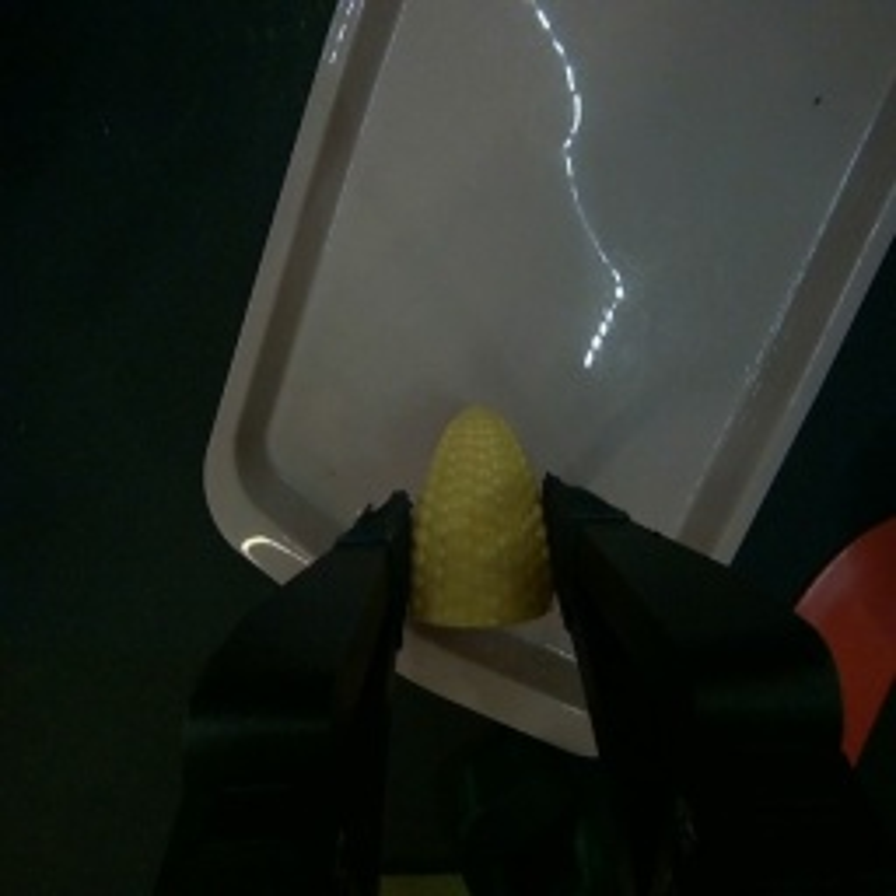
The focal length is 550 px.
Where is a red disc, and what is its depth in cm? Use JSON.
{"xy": [859, 631], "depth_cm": 18.1}
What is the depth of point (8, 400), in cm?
17.7
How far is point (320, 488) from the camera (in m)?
0.177
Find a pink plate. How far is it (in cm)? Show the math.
Position in the image: (561, 211)
Opposite edges: (253, 290), (866, 290)
Apparent size = 866 − 253 = 613 px
Actual size ≈ 17.5 cm
Distance = focal length × actual size ÷ apparent size = 550 × 17.5 ÷ 613 = 15.7 cm
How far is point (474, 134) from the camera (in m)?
0.158
